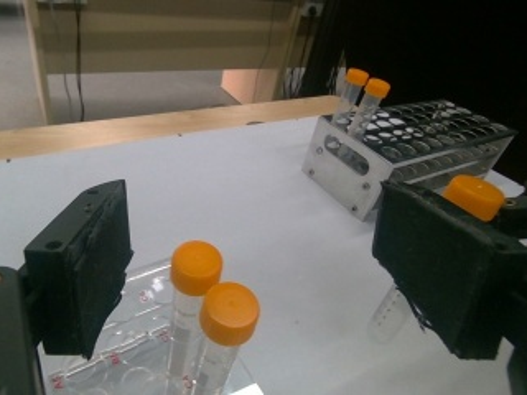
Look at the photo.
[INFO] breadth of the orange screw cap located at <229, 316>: 1.9 cm
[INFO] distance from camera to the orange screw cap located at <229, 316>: 12.4 cm
